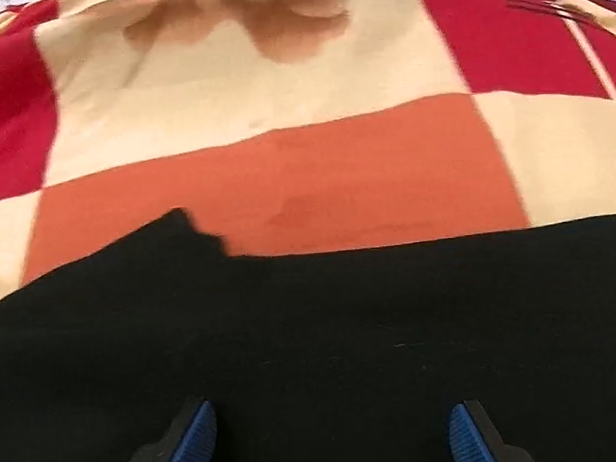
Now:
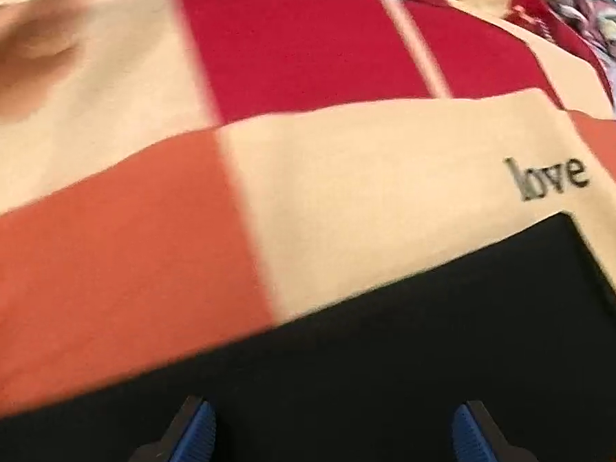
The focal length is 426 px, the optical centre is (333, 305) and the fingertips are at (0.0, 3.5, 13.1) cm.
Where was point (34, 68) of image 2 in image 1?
[304, 25]
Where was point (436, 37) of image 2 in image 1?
[604, 53]
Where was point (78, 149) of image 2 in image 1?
[354, 91]
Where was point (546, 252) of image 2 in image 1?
out of view
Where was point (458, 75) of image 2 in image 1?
out of view
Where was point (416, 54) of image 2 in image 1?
[594, 64]
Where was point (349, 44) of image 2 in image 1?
[548, 50]
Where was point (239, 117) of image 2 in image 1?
[485, 89]
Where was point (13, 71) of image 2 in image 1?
[281, 23]
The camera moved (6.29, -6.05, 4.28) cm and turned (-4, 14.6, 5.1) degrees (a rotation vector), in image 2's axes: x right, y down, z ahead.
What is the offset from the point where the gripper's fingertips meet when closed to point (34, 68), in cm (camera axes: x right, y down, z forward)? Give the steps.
In image 1: (304, 25)
Lens distortion: too large to triangulate
Depth ≈ 14.6 cm
Right of the camera ≈ -14.7 cm
Down from the camera ≈ -11.7 cm
From the fingertips = (right, down, depth) - fingertips = (-14.7, -11.7, 14.6) - (0.0, 3.5, 13.1) = (-14.7, -15.2, 1.5) cm
Between the fingers? no
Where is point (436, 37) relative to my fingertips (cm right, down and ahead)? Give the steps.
In image 1: (604, 53)
Lens distortion: too large to triangulate
Depth ≈ 22.1 cm
Right of the camera ≈ 6.4 cm
Down from the camera ≈ -16.6 cm
From the fingertips = (right, down, depth) - fingertips = (6.4, -16.6, 22.1) - (0.0, 3.5, 13.1) = (6.4, -20.1, 9.0) cm
Between the fingers? no
